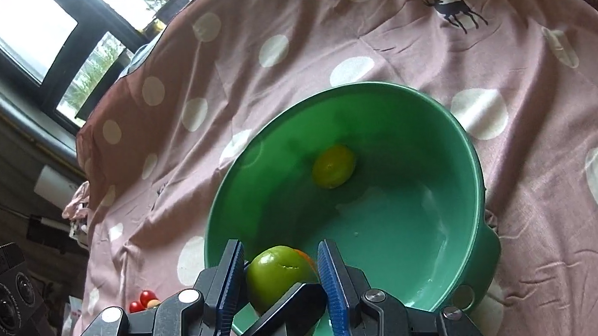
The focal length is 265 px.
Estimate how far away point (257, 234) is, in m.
0.25
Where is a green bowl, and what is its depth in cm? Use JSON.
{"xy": [410, 124], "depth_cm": 18.2}
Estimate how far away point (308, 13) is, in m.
0.40
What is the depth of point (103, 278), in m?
0.45
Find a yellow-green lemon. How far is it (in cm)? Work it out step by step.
Location: (333, 167)
Edges: (316, 184), (350, 150)
Apparent size = √((350 - 316)² + (184 - 150)²) = 48 px
True size ≈ 4.5 cm
Depth = focal length · true size / apparent size = 265 · 4.5 / 48 = 24.8 cm
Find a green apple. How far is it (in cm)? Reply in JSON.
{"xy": [276, 277], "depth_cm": 10.6}
